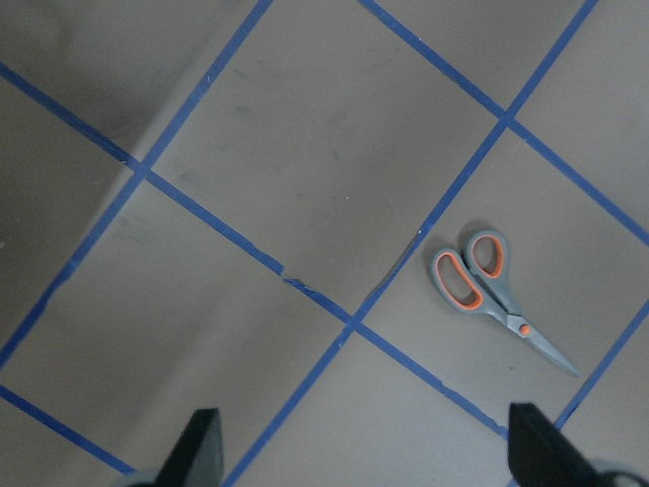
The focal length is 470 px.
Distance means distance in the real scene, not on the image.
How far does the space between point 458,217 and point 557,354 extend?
0.563ft

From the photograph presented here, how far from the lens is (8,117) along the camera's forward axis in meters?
0.401

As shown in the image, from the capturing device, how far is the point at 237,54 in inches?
16.23

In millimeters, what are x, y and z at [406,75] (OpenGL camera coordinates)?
(73, 154, -427)

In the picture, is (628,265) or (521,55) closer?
(521,55)

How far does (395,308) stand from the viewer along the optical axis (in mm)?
450

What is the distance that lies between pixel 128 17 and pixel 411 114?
0.260 m

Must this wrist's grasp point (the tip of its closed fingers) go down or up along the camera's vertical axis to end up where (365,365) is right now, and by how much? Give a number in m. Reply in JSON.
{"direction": "down", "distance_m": 0.058}

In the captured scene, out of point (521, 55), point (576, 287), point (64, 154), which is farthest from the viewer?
point (576, 287)

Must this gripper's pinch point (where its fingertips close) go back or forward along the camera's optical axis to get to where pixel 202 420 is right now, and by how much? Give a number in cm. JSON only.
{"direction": "back", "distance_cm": 2.5}

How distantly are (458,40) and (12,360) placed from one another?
1.631 ft

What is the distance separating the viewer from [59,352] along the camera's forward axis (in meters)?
0.425

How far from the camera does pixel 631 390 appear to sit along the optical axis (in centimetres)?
48.2

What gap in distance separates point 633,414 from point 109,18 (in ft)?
2.065

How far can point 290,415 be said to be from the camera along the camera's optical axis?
451 mm

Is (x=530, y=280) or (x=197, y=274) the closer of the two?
(x=197, y=274)

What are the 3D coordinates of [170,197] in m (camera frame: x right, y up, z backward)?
(-0.138, 0.043, -0.420)

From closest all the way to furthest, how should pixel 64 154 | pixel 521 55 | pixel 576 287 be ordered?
pixel 64 154, pixel 521 55, pixel 576 287

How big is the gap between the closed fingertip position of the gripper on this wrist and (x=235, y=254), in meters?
0.290

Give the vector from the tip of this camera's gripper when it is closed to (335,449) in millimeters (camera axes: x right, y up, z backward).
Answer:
(-3, -142, -299)

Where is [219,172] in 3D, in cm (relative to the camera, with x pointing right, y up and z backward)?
(-9.5, 6.5, -42.2)

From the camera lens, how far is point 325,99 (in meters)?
0.423

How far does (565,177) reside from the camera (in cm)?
45.1

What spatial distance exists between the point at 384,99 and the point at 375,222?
112 millimetres

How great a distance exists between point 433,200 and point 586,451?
0.310 m

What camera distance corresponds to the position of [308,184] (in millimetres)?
430

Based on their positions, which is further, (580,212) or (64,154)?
(580,212)
